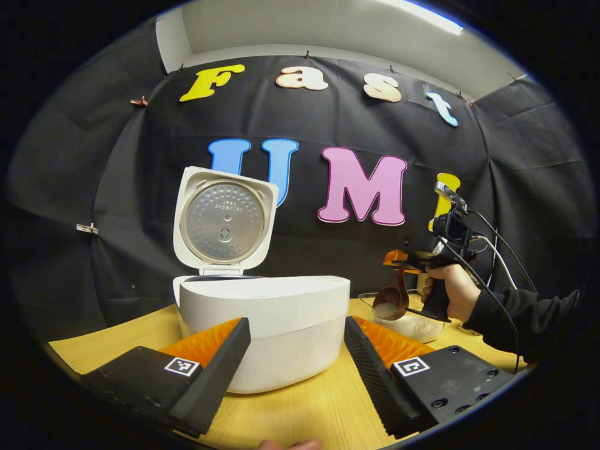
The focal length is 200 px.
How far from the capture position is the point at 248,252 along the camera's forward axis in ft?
1.53

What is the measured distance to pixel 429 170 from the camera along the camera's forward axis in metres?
0.67

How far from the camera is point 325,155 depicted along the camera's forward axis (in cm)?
66.1

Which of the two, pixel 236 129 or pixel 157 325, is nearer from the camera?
pixel 157 325

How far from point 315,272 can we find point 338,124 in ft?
2.12

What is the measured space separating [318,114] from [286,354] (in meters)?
0.81

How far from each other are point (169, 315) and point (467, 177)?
1220 millimetres

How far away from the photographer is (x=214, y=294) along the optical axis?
0.500ft

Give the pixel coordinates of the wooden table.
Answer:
[298,412]

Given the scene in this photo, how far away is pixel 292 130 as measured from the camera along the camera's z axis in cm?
65.6

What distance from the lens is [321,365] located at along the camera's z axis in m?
0.21

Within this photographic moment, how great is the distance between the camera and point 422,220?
0.69 m

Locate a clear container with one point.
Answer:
[407, 322]

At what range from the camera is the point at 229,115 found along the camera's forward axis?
0.63 meters

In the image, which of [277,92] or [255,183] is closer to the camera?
[255,183]

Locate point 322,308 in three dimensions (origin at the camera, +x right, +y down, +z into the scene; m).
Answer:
(0.024, 0.104, 0.201)

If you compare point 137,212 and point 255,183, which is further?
point 137,212

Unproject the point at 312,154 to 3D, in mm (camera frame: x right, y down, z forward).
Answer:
(45, -281, 663)

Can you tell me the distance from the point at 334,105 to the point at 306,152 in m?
0.29
